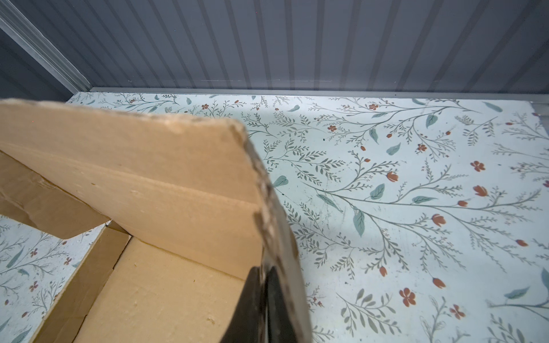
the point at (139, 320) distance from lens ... 9.9 in
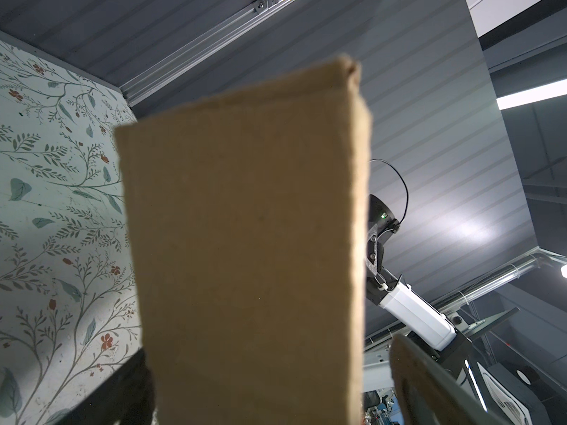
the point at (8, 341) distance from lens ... 7.4 in
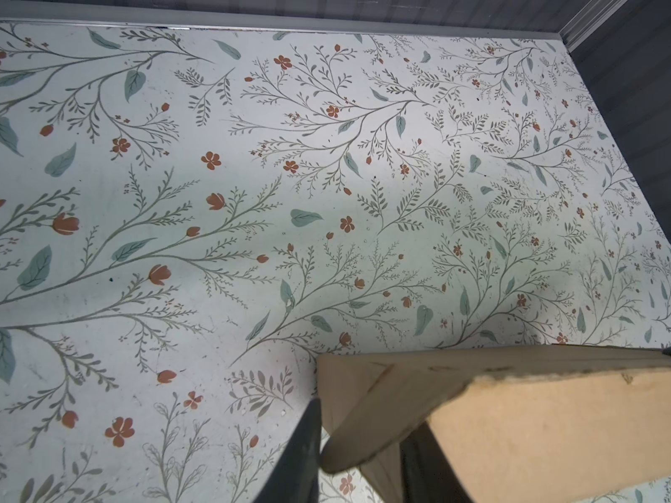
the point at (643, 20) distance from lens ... 19.3 in
